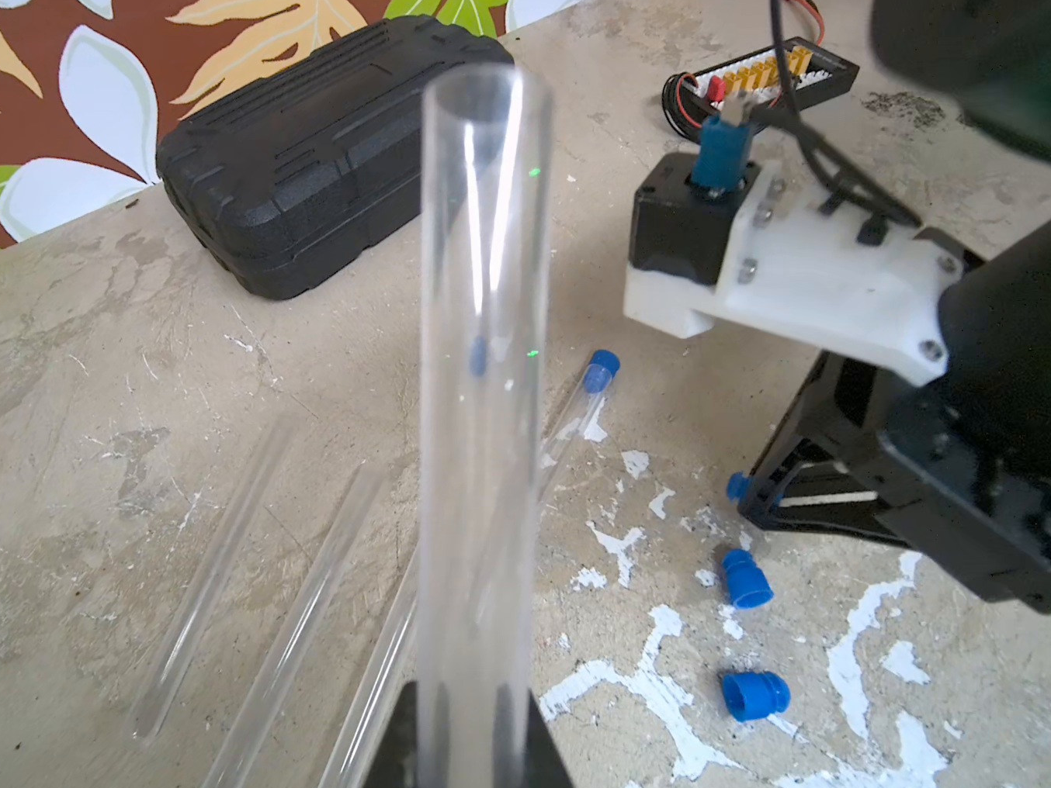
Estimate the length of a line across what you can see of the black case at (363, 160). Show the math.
True size ≈ 14.0 cm
Opposite edges: (295, 64), (406, 221)
Size in pixels = √((406 - 295)² + (221 - 64)²) = 192 px
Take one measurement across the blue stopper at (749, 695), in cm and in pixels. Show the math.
True size ≈ 2.4 cm
Opposite edges: (725, 700), (789, 689)
Size in pixels = √((789 - 725)² + (700 - 689)²) = 65 px
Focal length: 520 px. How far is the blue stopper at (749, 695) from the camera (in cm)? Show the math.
Depth = focal length · true size / size in pixels = 520 · 2.4 / 65 = 19.2 cm
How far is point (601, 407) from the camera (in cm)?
28.8
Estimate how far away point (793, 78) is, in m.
0.41
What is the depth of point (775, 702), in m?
0.20
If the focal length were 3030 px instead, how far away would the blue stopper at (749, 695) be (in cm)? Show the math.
Depth = focal length · true size / size in pixels = 3030 · 2.4 / 65 = 111.9 cm
